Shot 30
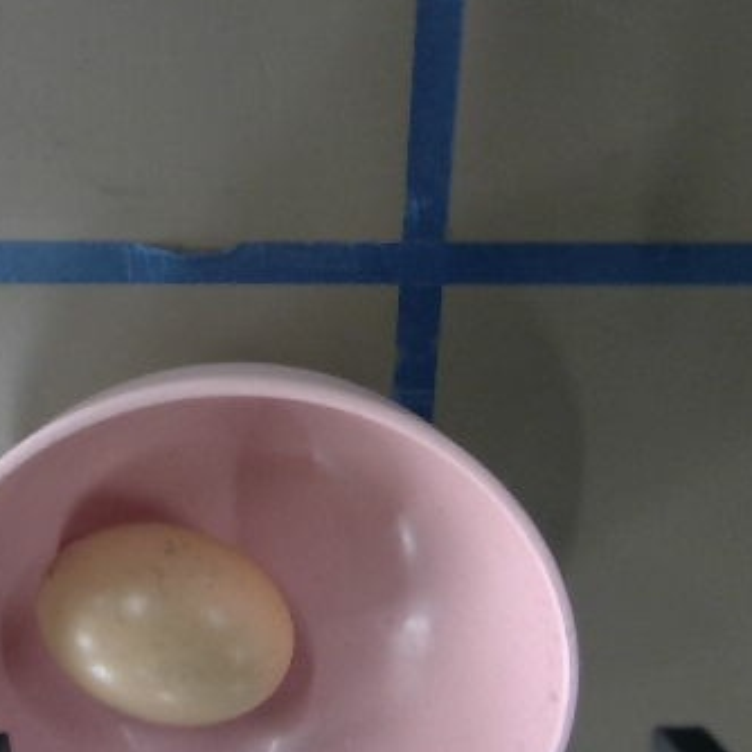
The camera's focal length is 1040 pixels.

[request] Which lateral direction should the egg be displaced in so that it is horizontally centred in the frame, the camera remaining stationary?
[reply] right
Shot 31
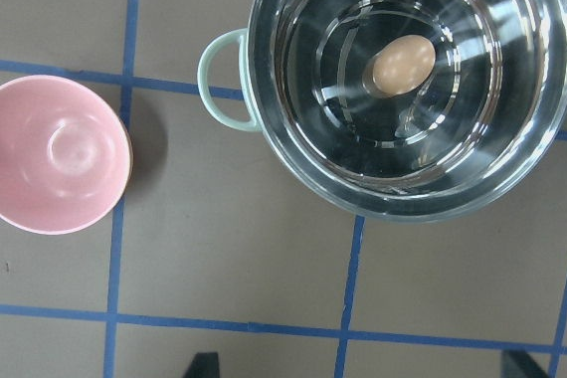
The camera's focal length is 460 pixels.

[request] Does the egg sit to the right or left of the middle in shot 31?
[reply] right
